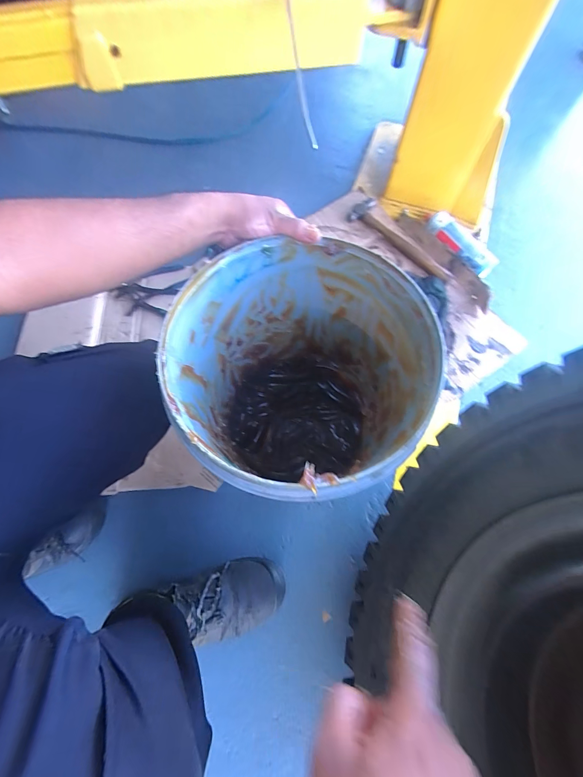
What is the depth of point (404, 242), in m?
0.832
